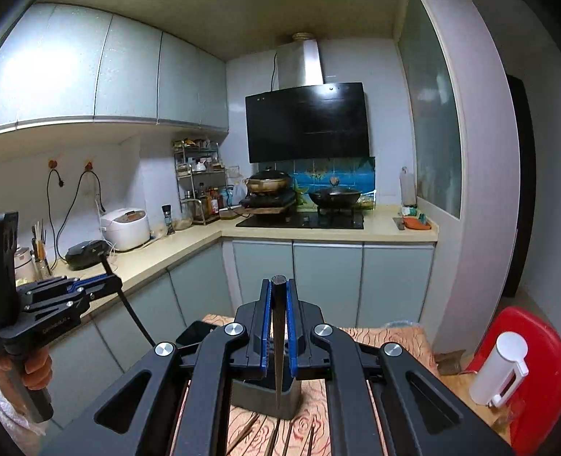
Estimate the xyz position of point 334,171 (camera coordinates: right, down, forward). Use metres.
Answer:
(0.380, -0.404, 1.525)

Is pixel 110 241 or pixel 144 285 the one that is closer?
pixel 144 285

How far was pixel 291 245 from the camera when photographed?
1.168 metres

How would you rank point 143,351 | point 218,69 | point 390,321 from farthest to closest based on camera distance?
1. point 218,69
2. point 390,321
3. point 143,351

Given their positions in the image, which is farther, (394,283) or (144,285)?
(394,283)

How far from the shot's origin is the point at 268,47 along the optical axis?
4.448 ft

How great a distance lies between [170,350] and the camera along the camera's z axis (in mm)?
59

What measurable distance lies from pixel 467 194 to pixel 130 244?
5.083 feet

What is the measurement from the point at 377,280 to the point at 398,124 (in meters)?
1.067

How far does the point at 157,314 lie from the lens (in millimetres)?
818

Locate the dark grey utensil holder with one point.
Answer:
(266, 395)

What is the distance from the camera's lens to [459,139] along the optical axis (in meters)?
0.588

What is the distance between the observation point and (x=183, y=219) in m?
1.403

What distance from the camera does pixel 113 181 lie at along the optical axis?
1147 millimetres

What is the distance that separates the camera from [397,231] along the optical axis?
1.012 metres

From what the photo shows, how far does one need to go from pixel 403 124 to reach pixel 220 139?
141.8 cm

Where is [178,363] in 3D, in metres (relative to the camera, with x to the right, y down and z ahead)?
(-0.034, 0.045, 0.059)

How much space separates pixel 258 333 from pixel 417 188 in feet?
5.231
